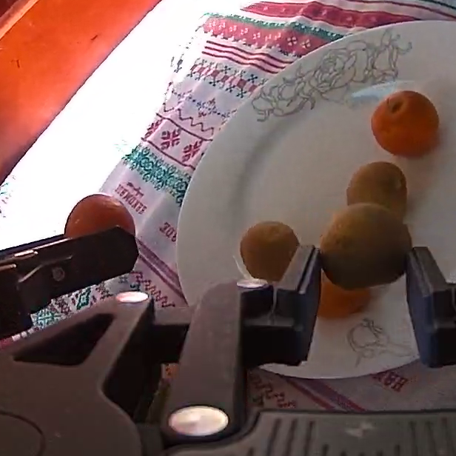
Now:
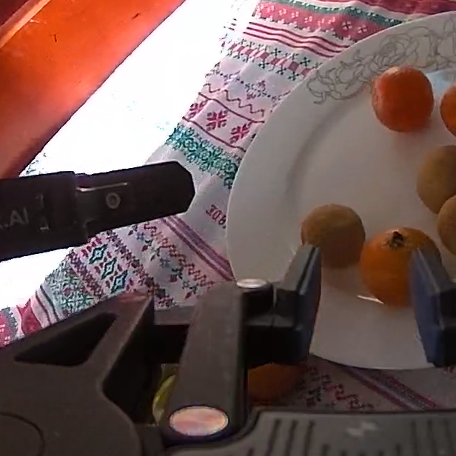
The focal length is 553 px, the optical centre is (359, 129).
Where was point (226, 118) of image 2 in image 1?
[179, 137]
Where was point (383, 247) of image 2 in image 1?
hidden
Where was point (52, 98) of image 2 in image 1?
[18, 122]
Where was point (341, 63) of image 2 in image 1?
[284, 79]
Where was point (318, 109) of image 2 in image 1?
[261, 126]
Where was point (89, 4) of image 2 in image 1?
[49, 28]
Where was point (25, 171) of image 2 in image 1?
out of view
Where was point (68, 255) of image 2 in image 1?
hidden
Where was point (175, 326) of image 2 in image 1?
on the gripper
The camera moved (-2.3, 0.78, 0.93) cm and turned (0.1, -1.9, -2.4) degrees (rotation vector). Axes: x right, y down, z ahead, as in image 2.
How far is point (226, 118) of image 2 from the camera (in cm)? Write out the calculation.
In image 1: (179, 137)
Lens distortion: too large to triangulate
Estimated depth ≈ 35.1 cm
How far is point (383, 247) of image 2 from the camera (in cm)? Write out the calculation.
In image 1: hidden, so can't triangulate
Estimated depth ≈ 20.2 cm
